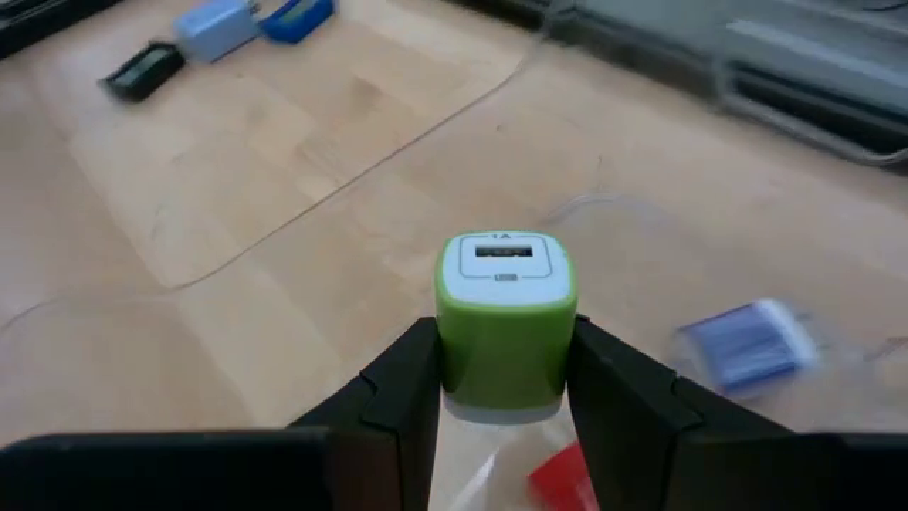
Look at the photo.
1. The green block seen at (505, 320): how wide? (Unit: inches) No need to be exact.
I'd say 1 in.
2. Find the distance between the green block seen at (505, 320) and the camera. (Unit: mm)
Roughly 87 mm from the viewpoint.
